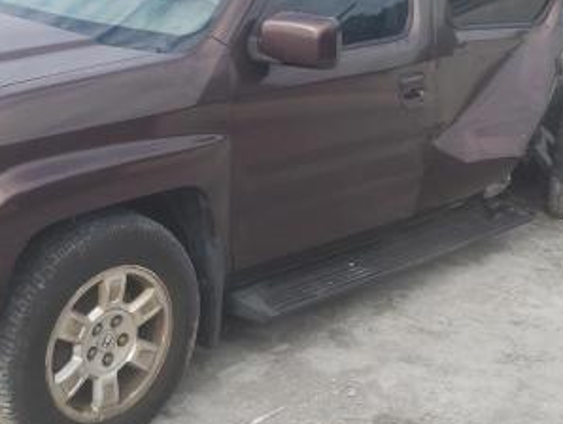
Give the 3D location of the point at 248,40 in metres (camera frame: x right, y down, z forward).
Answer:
(-0.11, -0.56, 3.49)

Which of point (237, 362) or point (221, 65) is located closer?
point (221, 65)

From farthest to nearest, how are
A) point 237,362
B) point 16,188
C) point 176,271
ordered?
1. point 237,362
2. point 176,271
3. point 16,188

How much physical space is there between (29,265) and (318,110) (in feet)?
4.18

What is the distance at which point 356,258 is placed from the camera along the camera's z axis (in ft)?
14.2

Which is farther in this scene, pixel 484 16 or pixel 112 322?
pixel 484 16

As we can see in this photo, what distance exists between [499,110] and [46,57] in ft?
7.50

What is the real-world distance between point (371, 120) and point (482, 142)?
2.83 ft

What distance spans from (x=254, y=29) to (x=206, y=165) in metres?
0.49

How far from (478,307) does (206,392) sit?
146 centimetres

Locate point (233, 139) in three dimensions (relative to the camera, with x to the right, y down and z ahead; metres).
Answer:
(-0.16, -0.24, 3.48)

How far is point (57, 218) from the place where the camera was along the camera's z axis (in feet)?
9.71

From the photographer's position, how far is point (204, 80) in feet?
11.0

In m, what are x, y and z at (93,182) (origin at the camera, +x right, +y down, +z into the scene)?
(-0.54, -0.08, 3.02)

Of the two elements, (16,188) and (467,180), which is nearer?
(16,188)

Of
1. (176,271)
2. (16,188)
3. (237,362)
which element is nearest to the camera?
(16,188)

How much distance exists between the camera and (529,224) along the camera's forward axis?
5.75m

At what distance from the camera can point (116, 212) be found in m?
3.22

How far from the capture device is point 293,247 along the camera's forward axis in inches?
155

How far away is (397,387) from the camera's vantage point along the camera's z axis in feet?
13.0

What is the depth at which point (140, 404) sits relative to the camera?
134 inches

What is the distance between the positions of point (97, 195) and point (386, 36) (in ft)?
5.08

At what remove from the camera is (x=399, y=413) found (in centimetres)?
377
